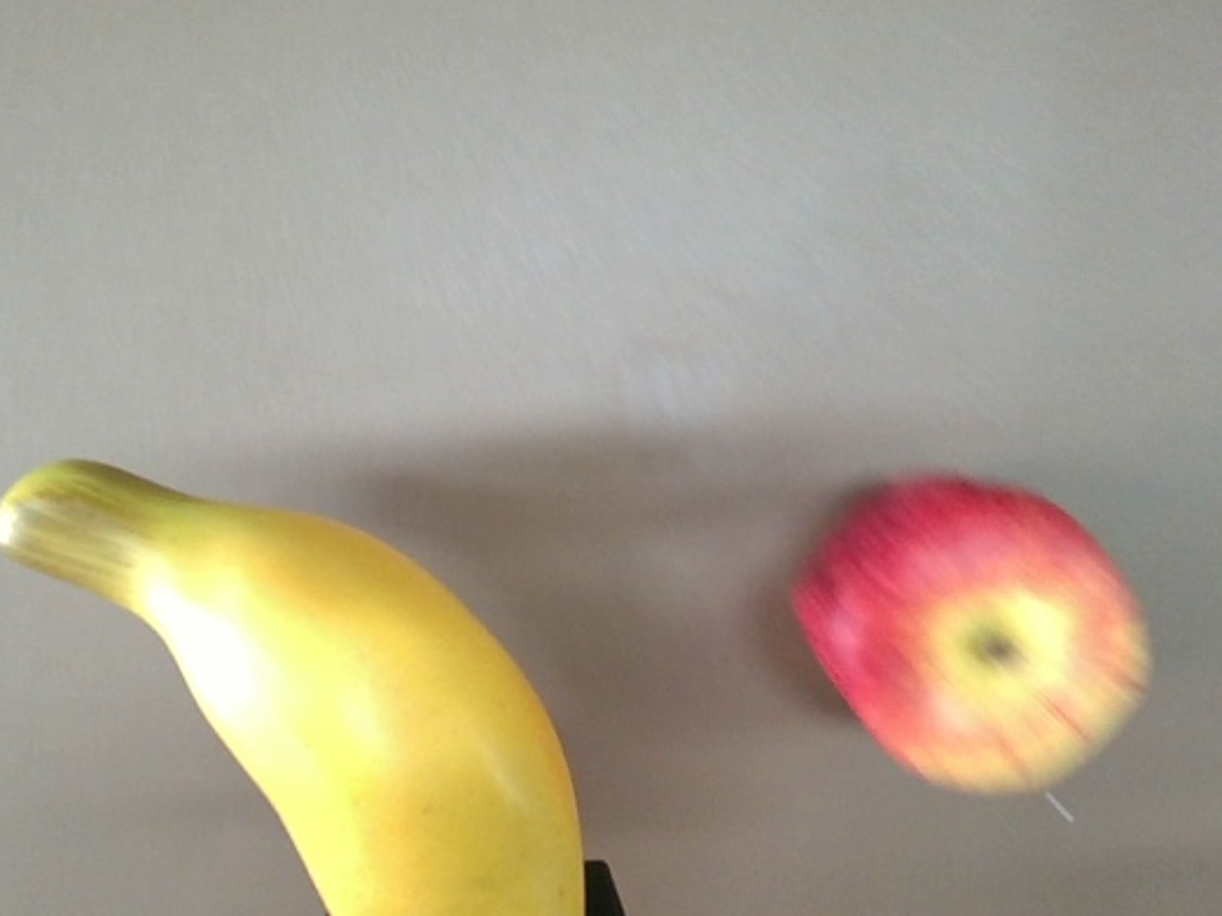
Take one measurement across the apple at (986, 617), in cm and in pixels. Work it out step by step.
Actual span ≈ 6.1 cm
Endpoints: (871, 733), (1078, 527)
Span in pixels = √((1078 − 871)² + (733 − 527)²) = 292 px
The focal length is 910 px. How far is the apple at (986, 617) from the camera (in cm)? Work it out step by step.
Distance from the camera = focal length × actual span ÷ span in pixels = 910 × 6.1 ÷ 292 = 19.0 cm
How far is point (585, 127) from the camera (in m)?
0.223
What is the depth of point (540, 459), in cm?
24.2
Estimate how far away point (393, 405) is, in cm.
24.0
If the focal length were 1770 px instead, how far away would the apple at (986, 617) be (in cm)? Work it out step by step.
Distance from the camera = focal length × actual span ÷ span in pixels = 1770 × 6.1 ÷ 292 = 37.0 cm
